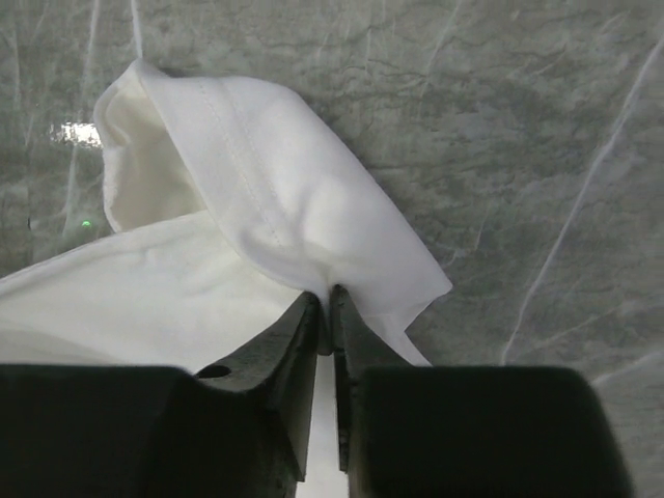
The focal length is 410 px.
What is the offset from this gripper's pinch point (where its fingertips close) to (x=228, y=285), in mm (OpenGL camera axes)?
(-40, 2, -18)

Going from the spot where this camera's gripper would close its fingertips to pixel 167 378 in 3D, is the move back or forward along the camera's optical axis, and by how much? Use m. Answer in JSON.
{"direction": "back", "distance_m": 0.115}

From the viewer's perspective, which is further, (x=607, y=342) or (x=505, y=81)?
(x=607, y=342)

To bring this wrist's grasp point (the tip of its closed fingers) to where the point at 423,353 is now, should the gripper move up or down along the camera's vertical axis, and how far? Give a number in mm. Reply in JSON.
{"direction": "down", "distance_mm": 29}

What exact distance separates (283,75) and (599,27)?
4.69 inches

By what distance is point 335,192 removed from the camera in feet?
0.496

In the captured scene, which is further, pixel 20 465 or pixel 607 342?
pixel 607 342

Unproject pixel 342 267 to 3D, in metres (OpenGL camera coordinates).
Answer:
(0.001, -0.008, -0.159)

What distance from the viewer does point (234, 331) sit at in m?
0.171

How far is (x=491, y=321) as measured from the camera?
0.177m

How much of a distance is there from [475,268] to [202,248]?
0.113 meters

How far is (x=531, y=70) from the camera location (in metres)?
0.154

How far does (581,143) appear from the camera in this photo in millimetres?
160

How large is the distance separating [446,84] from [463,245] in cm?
6.4

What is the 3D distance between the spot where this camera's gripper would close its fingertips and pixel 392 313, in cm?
3.4

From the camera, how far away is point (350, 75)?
155mm

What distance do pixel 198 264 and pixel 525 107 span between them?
143 millimetres

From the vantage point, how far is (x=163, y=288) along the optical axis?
0.169 metres

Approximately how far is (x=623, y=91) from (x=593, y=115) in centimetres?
1.3

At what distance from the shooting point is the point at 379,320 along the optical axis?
168 mm

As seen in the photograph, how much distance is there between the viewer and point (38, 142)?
0.532ft

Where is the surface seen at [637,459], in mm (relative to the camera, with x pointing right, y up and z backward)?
(141, -101, -192)

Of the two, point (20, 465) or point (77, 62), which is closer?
point (20, 465)

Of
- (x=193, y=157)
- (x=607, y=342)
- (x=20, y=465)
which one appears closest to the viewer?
(x=20, y=465)

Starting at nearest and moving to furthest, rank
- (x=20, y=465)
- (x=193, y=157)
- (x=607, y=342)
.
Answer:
(x=20, y=465), (x=193, y=157), (x=607, y=342)

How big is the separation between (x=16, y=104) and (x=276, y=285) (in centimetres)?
12.5

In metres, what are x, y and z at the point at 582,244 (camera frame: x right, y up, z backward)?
(0.101, 0.001, -0.169)
